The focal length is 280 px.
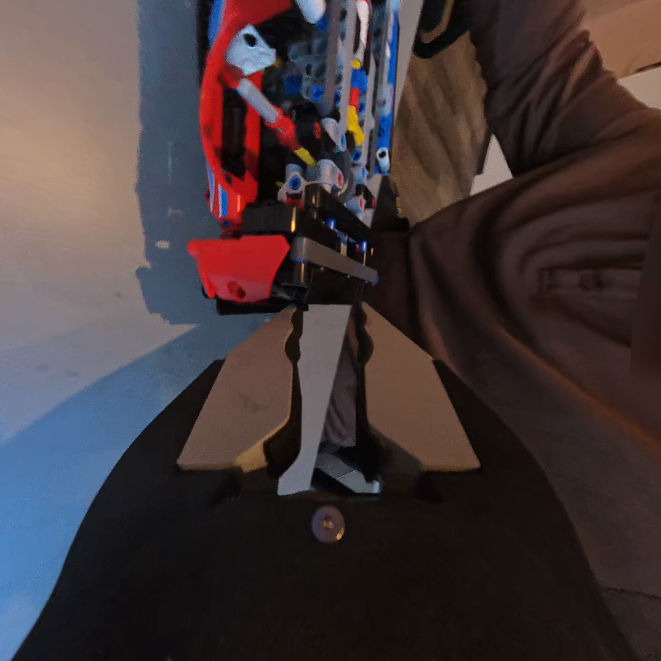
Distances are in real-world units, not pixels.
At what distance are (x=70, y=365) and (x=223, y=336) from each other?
75 mm

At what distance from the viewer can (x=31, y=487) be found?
0.123m

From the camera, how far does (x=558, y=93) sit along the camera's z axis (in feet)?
0.970

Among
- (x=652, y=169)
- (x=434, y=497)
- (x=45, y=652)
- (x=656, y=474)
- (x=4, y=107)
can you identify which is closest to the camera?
(x=45, y=652)

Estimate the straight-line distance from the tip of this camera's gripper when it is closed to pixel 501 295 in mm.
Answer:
224

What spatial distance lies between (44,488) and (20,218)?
0.118 meters

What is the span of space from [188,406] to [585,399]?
0.957 ft

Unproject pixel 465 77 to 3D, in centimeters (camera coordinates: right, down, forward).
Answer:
(98.2, -184.0, 201.5)

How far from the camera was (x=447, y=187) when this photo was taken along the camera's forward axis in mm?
2120

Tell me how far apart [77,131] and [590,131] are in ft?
1.402

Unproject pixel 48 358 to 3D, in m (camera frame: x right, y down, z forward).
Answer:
(-0.123, 0.012, 0.122)

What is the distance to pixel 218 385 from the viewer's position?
8.4cm

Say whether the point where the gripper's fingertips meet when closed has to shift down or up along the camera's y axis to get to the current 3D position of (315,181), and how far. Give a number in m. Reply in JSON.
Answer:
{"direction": "up", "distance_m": 0.050}

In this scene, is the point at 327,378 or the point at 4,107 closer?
the point at 4,107

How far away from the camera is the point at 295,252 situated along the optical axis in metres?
0.103

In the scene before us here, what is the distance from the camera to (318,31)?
0.111 m

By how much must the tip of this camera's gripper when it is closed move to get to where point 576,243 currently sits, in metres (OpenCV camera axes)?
(0.235, -0.068, 0.112)

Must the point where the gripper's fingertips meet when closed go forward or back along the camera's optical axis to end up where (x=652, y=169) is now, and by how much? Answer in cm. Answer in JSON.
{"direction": "forward", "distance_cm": 9.6}

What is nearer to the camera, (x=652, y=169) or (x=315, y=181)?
(x=315, y=181)

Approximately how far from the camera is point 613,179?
0.262m

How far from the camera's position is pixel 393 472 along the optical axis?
0.068 metres

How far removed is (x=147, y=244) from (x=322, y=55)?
117 millimetres

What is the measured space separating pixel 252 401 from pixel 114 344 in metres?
0.105

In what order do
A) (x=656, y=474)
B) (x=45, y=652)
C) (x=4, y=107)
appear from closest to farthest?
(x=45, y=652) → (x=4, y=107) → (x=656, y=474)

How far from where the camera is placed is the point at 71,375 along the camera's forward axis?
0.420 ft

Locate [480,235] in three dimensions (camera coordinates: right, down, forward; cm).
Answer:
(17.1, -10.8, 31.6)

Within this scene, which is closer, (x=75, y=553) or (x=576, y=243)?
(x=75, y=553)
